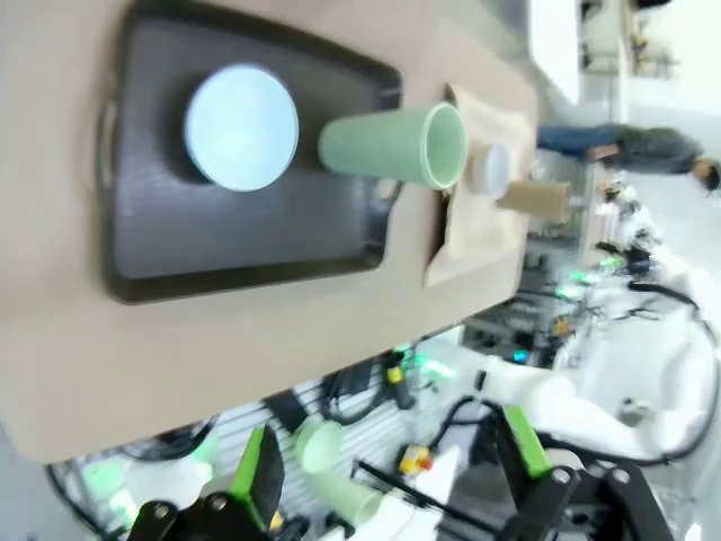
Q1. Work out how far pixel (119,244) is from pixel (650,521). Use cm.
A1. 41.7 cm

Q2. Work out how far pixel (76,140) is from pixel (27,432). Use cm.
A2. 28.3 cm

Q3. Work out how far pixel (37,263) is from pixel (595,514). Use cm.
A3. 40.0 cm

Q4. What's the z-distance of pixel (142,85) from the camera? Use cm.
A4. 32.3 cm

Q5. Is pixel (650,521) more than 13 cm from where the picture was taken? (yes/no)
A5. No

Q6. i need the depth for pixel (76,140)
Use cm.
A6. 28.7 cm

